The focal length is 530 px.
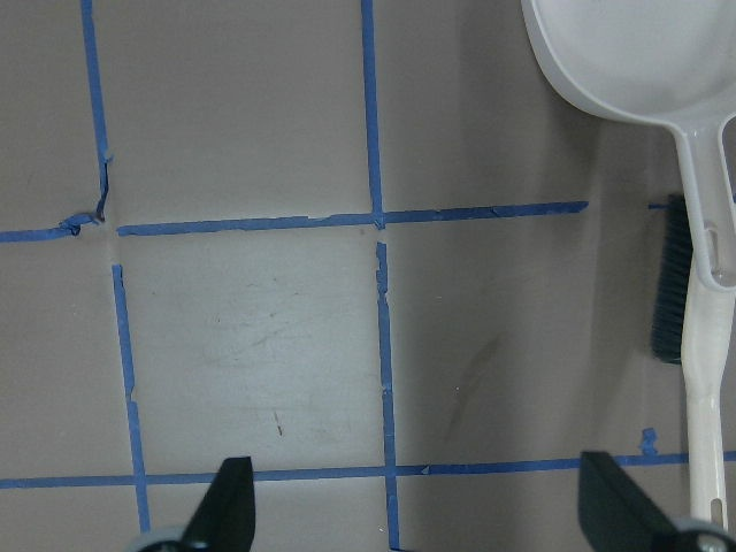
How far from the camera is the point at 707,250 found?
390 millimetres

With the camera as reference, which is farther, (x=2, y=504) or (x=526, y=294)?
(x=2, y=504)

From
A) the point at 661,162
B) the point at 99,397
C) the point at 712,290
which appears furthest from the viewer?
the point at 99,397

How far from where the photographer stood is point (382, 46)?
1.488 ft

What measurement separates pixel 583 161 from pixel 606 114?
0.04 meters

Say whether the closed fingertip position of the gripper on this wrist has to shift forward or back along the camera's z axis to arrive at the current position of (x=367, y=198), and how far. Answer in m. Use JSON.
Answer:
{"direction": "forward", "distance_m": 0.311}

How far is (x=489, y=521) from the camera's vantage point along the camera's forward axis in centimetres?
51.2

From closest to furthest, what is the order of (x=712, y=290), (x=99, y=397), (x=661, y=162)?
(x=712, y=290)
(x=661, y=162)
(x=99, y=397)

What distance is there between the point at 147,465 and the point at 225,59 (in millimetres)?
381

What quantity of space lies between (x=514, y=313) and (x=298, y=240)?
20.6 centimetres

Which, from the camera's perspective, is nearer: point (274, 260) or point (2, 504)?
point (274, 260)

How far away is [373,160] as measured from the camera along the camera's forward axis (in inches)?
18.39

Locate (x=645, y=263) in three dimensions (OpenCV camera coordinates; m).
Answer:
(0.245, -0.013, 0.475)

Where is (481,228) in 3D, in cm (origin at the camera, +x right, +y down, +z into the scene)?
(9.8, -4.4, 47.4)

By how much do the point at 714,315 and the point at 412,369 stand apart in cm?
25.2

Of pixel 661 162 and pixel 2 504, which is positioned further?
pixel 2 504

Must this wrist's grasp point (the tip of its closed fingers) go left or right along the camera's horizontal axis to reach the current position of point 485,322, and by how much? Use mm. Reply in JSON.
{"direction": "right", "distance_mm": 92}

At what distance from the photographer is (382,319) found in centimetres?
48.6

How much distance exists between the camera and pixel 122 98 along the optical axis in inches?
18.22

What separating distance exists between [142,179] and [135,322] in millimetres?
130

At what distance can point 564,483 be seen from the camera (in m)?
0.51

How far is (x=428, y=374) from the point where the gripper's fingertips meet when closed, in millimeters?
337

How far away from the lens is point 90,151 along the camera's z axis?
1.540 ft

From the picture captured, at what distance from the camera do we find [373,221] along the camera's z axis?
18.68 inches

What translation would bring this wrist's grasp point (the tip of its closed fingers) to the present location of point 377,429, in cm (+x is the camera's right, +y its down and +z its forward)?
(-0.6, 8.5, 34.1)

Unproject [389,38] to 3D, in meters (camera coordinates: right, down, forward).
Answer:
(0.016, -0.203, 0.453)

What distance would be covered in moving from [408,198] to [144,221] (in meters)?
0.24
